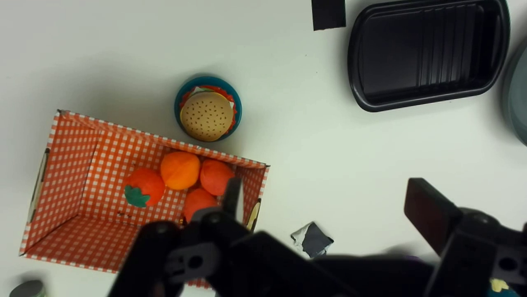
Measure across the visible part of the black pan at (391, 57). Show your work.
Actual size ≈ 24.6 cm
Edge pixels: (347, 62), (509, 39)
Apparent size = √((509 - 347)² + (62 - 39)²) = 164 px
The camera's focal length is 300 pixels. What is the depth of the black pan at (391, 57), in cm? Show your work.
Depth = focal length × actual size / apparent size = 300 × 24.6 / 164 = 45.0 cm
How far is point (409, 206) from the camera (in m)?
0.156
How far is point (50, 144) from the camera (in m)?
0.347
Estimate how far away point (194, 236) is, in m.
0.113
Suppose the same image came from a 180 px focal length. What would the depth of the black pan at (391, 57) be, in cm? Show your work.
Depth = focal length × actual size / apparent size = 180 × 24.6 / 164 = 27.0 cm
